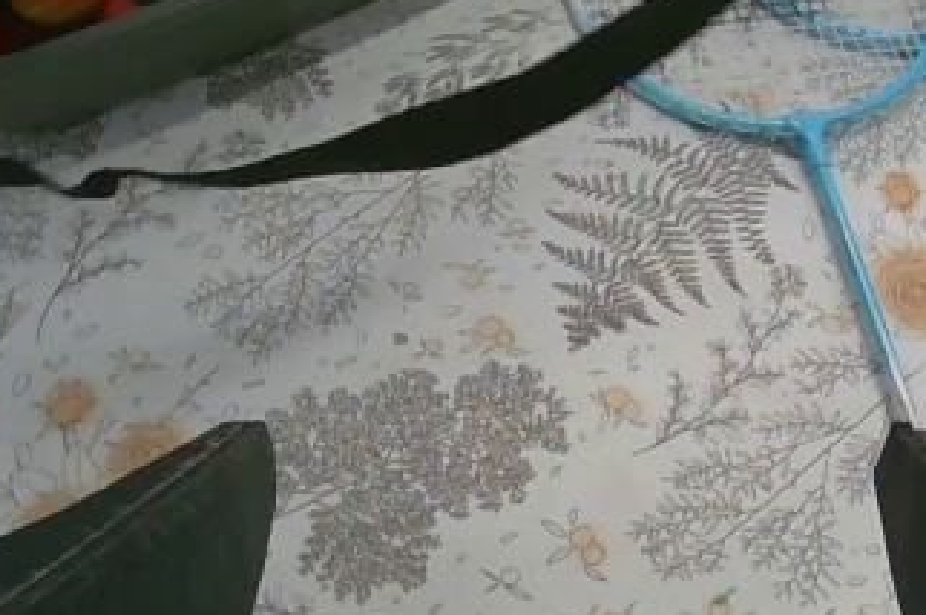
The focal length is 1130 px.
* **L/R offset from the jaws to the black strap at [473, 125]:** 5.2 centimeters to the left
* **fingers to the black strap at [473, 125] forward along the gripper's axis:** 31.1 centimeters
